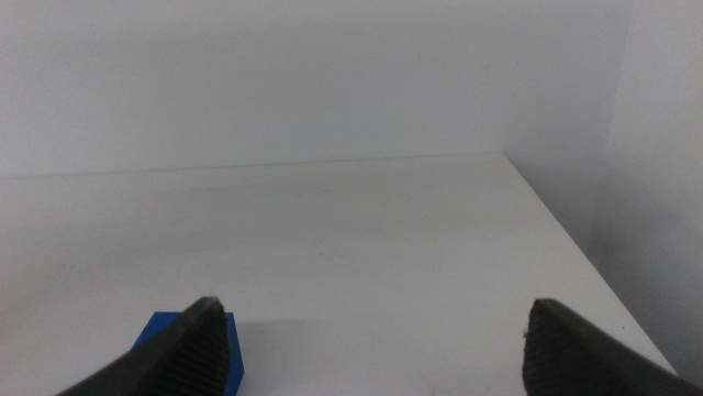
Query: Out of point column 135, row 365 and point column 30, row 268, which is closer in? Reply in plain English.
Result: Point column 135, row 365 is in front.
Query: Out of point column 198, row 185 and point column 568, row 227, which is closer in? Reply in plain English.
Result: Point column 198, row 185 is in front.
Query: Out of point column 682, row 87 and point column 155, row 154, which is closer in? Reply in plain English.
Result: Point column 682, row 87 is in front.
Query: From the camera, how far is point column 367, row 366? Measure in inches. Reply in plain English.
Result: Maybe 13.2 inches.
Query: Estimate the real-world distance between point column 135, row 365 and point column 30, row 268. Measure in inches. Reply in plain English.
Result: About 17.9 inches apart.
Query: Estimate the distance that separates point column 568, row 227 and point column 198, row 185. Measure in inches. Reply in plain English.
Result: That's roughly 20.4 inches.
